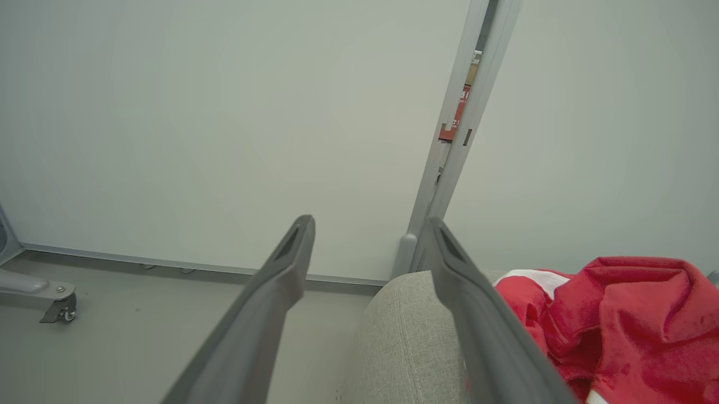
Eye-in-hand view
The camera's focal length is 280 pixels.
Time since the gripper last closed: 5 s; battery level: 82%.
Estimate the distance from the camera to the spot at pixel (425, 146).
approximately 57.3 cm
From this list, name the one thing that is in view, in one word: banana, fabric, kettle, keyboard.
Fabric
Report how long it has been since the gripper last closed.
It has been 5 s since the gripper last closed.
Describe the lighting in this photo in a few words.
Dim, soft and even
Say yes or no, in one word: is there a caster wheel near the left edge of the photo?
Yes
